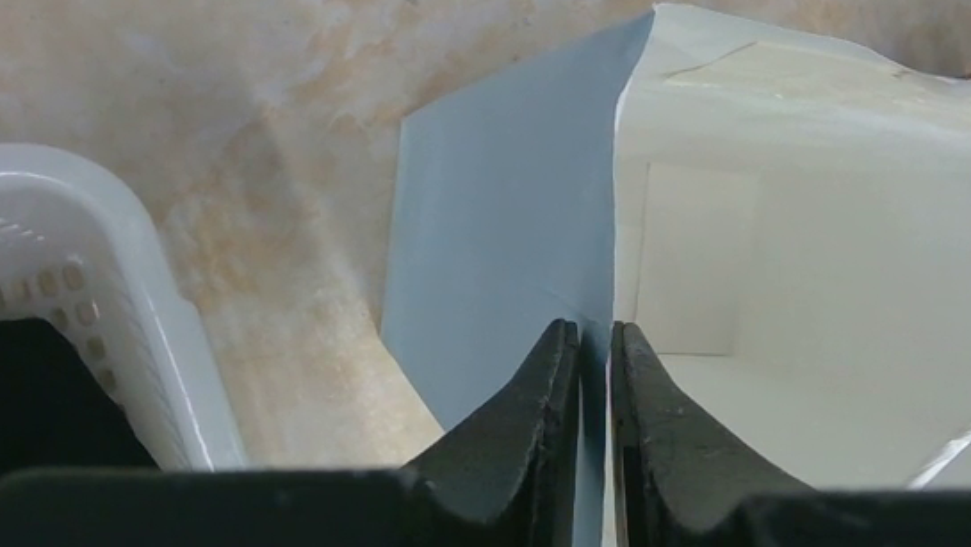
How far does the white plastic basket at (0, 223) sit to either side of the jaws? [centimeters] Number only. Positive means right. -21.0
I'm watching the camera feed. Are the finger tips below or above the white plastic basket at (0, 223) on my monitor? below
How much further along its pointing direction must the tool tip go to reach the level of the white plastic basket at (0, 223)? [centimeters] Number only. 9.5
